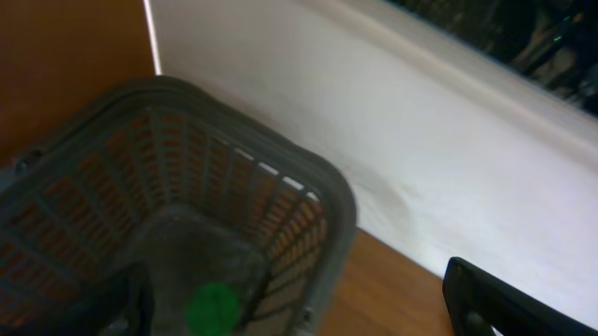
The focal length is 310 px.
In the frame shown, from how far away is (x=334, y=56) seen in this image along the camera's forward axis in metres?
0.42

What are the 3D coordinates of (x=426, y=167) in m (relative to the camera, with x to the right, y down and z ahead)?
(0.196, -0.001, 0.466)

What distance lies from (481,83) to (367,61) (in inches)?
5.43

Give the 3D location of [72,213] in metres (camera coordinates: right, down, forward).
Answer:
(-0.254, 0.051, 0.340)

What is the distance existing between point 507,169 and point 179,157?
17.65 inches

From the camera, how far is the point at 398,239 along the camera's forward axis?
62.0 centimetres

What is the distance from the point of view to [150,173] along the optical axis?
43.6 centimetres

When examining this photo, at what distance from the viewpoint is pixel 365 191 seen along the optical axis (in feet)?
1.87

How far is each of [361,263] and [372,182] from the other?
17.6 centimetres

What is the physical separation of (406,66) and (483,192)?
0.739ft

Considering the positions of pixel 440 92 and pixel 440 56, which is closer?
pixel 440 56

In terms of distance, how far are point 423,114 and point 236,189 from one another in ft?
0.92

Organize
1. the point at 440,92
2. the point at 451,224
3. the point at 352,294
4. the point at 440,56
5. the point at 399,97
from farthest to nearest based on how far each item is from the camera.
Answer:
the point at 352,294 > the point at 451,224 > the point at 399,97 > the point at 440,92 > the point at 440,56

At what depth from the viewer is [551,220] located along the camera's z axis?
1.384 ft

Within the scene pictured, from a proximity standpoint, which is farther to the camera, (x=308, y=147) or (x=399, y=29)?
(x=308, y=147)

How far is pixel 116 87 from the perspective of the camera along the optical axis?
0.33m

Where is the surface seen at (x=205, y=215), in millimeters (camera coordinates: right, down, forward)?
(-163, 82, 529)

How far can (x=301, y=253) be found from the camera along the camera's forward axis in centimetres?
39.2

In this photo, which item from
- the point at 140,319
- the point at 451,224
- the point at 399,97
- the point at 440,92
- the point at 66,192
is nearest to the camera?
the point at 140,319

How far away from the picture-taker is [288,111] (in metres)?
0.53

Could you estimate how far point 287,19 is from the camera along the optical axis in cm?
41.4

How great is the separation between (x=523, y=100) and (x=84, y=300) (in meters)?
0.43

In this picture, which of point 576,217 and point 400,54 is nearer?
point 400,54
